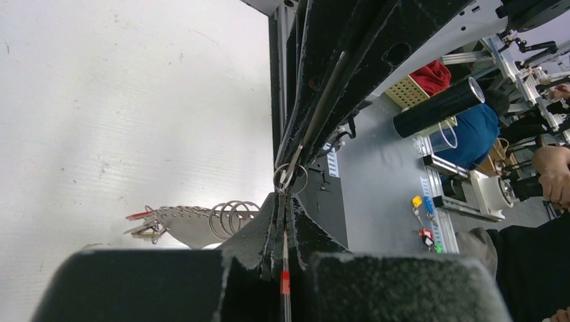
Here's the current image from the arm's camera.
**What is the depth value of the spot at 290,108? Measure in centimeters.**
17cm.

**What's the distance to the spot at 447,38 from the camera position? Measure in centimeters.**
39cm.

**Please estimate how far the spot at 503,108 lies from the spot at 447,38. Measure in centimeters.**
303cm.

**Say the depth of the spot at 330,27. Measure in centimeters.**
11cm.

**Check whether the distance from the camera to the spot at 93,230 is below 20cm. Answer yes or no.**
No.

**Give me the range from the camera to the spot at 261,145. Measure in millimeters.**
489mm.

